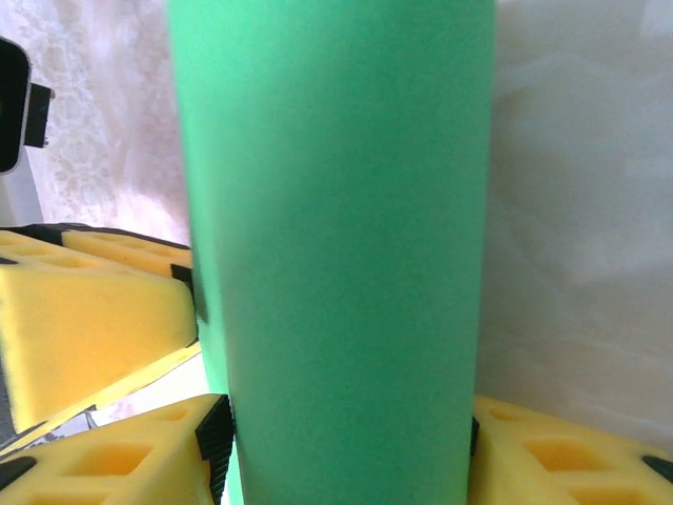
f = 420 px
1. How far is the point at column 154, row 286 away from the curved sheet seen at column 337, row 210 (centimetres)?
5.9 centimetres.
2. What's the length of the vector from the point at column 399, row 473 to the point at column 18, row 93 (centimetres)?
16.5 centimetres.
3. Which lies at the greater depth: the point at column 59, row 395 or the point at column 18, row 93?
The point at column 18, row 93.
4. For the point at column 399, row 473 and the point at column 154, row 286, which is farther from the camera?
The point at column 154, row 286.
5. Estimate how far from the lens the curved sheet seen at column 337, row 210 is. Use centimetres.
5.5 centimetres.
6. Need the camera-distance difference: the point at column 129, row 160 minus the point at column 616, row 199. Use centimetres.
17.0 centimetres.
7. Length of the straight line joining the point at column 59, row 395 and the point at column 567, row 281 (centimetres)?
10.6 centimetres.
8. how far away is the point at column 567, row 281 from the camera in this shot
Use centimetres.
8.1 centimetres.
